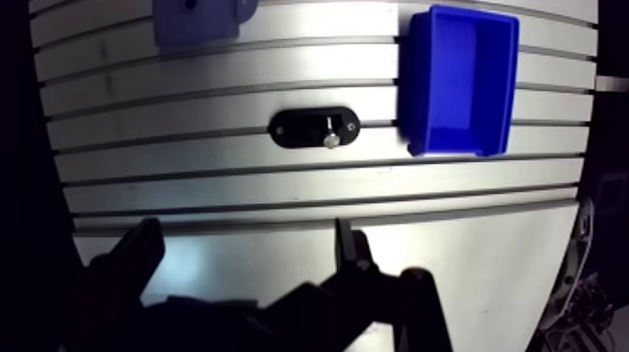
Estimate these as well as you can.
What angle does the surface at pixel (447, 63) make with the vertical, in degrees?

88 degrees.

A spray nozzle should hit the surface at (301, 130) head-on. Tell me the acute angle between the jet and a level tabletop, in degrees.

76 degrees.

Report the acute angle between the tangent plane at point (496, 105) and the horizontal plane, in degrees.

86 degrees.

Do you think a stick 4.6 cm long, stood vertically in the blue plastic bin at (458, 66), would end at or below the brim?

Yes.

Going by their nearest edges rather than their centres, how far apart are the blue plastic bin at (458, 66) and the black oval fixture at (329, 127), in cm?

5.1 cm.

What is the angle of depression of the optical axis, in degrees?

70 degrees.

